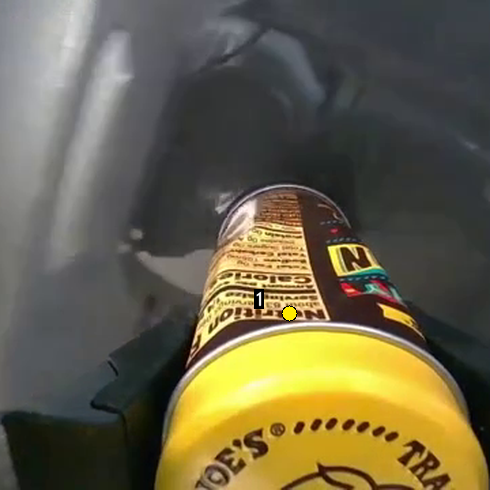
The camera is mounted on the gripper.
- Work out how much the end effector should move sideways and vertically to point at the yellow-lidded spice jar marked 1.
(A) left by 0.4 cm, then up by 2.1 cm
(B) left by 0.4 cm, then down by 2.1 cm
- (A)
